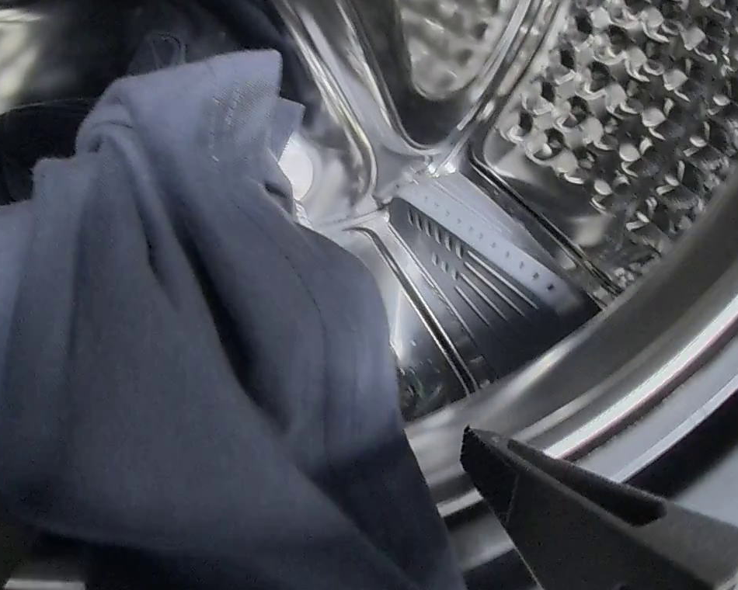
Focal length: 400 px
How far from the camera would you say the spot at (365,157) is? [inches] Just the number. 11.3
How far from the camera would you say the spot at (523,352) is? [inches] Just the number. 8.3
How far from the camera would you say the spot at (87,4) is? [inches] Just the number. 5.3
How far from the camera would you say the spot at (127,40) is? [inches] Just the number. 6.4
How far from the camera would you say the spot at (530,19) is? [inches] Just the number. 10.0
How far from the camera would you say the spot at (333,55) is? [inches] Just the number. 8.3
